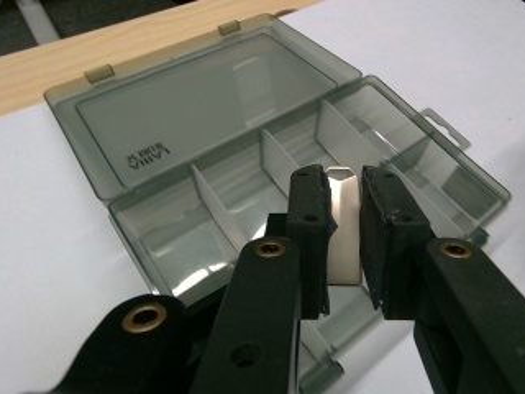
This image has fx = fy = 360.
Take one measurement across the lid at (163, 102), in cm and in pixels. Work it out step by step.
Physical size ≈ 20.4 cm
Edges: (72, 148), (300, 36)
Apparent size = sqrt((300 - 72)^2 + (148 - 36)^2) = 254 px
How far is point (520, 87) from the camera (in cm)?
34.1
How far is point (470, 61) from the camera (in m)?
0.353
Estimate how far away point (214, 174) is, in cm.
23.0
